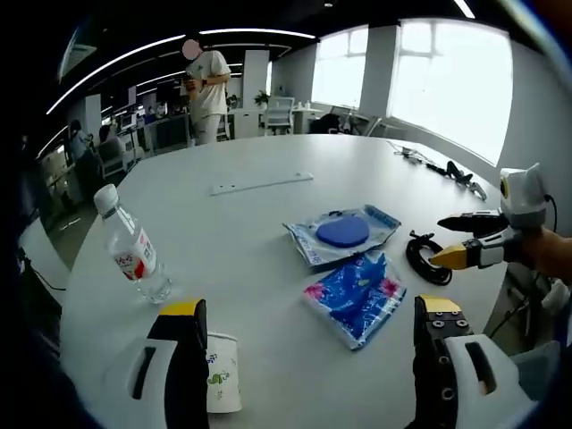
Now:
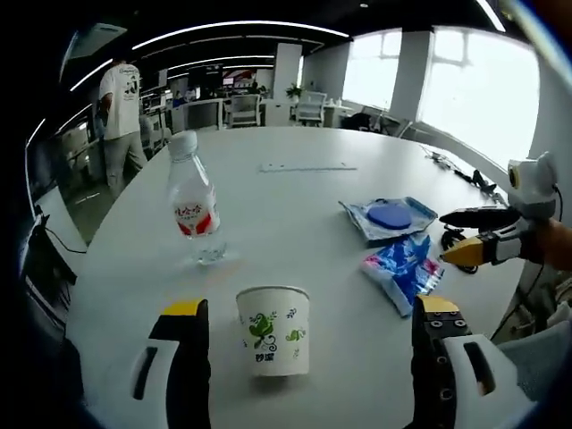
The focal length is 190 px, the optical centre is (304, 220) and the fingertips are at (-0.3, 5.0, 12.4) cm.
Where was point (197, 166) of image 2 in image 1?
[121, 218]
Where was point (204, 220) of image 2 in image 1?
[138, 267]
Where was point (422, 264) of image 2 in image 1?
[378, 285]
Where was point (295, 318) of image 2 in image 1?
[216, 363]
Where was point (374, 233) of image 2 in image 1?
[321, 256]
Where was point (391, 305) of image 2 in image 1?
[337, 338]
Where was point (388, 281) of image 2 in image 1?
[327, 315]
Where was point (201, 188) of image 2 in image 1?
[129, 237]
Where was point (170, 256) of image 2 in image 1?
[129, 295]
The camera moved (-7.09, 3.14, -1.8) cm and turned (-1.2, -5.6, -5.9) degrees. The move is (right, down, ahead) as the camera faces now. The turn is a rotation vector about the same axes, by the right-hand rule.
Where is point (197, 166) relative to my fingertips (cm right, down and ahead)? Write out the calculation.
Same point in image 1: (121, 218)
Lens distortion: too large to triangulate
Depth ≈ 16.8 cm
Right of the camera ≈ -11.1 cm
Down from the camera ≈ -5.6 cm
From the fingertips = (right, down, depth) − fingertips = (-11.1, -5.6, 16.8) − (-0.3, 5.0, 12.4) = (-10.8, -10.6, 4.4) cm
Between the fingers? no
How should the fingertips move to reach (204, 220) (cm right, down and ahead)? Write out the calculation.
Same point in image 1: (138, 267)
Lens distortion: too large to triangulate
Depth ≈ 18.9 cm
Right of the camera ≈ -11.1 cm
Down from the camera ≈ 0.0 cm
From the fingertips = (right, down, depth) − fingertips = (-11.1, 0.0, 18.9) − (-0.3, 5.0, 12.4) = (-10.8, -5.0, 6.5) cm
Between the fingers? no
